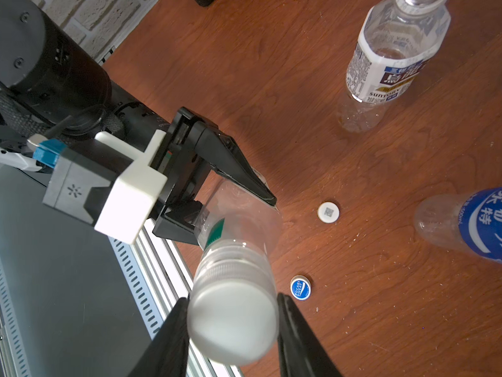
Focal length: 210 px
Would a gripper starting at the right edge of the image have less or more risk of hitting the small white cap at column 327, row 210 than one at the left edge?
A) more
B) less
A)

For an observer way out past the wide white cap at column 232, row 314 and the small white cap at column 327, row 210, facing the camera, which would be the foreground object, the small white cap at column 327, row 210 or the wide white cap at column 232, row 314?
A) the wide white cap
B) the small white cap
B)

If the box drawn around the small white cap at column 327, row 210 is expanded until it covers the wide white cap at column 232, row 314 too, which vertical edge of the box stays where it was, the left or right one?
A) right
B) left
A)

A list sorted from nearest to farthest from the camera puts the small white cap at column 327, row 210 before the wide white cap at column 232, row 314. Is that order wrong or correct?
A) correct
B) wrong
B)

